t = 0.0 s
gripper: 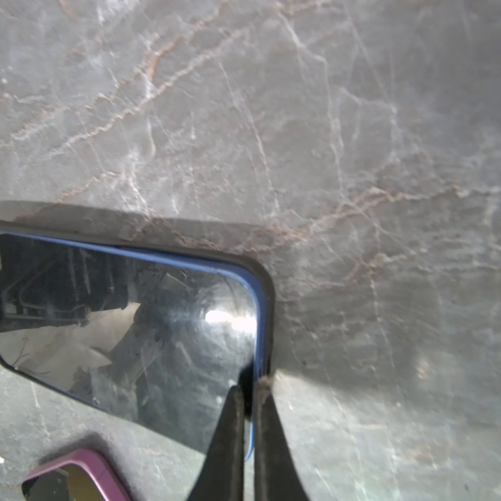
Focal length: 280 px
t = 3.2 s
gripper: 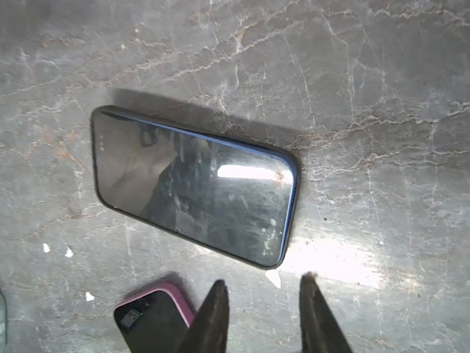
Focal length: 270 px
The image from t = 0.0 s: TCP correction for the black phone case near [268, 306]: 9mm to the right / 21mm up
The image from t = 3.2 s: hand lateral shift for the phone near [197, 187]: 40mm to the left
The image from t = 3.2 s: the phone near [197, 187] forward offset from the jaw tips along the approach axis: 82mm
